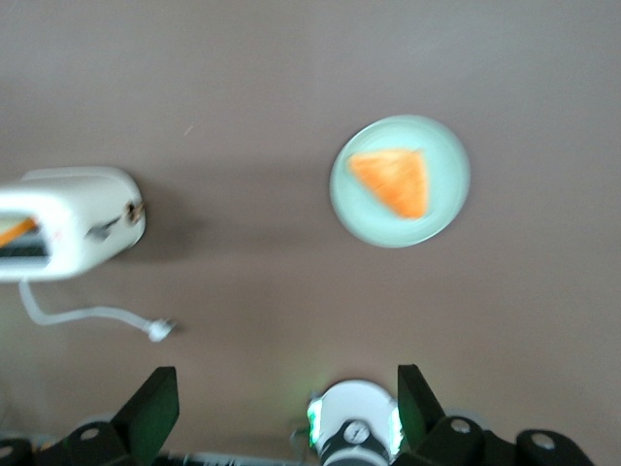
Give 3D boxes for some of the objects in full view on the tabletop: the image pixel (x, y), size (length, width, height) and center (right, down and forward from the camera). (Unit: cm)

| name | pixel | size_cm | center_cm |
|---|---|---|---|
| light green plate | [368, 219] | [21.0, 19.7, 2.1] | [13.9, -7.7, 58.3] |

